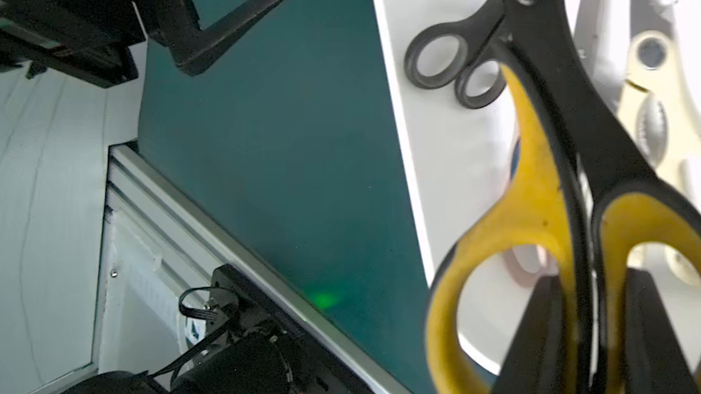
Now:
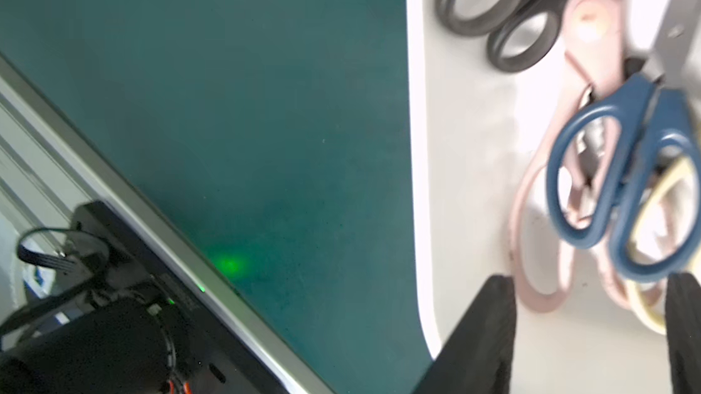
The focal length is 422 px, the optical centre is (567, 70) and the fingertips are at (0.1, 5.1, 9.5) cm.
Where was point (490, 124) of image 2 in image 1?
[469, 149]
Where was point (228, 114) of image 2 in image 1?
[304, 180]
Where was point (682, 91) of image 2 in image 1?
[599, 97]
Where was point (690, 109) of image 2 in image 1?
[602, 109]
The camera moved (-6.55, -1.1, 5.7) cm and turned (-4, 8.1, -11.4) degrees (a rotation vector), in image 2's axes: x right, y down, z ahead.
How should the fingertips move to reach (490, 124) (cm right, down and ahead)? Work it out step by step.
Same point in image 1: (469, 149)
Lens distortion: small
With the camera's turn undone = (469, 149) rotated by (4, -8.1, 11.4) degrees = (394, 94)
Parallax in x = 394 - 490 = -96 px
Pixels from centre = 394 - 567 = -173 px
Depth = (focal length * move right - pixels from centre * move ahead) / parallax = (422 * (-6.55) - (-173) * 5.7) / (-96) = (-2764.1 - (-986.1)) / (-96) = -1778 / (-96) = 18.5 cm
Right of the camera ≈ -3.3 cm
Down from the camera ≈ 2.2 cm
From the fingertips = (right, down, depth) - fingertips = (-3.3, 2.2, 18.5) - (0.1, 5.1, 9.5) = (-3.4, -2.9, 9.0) cm
Between the fingers? no
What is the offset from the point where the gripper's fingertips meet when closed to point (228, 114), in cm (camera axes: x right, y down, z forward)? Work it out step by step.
Same point in image 1: (304, 180)
Lens distortion: small, but non-square pixels can throw off triangulation
Depth ≈ 26.0 cm
Right of the camera ≈ -21.0 cm
Down from the camera ≈ 2.5 cm
From the fingertips = (right, down, depth) - fingertips = (-21.0, 2.5, 26.0) - (0.1, 5.1, 9.5) = (-21.1, -2.6, 16.5) cm
Between the fingers? no
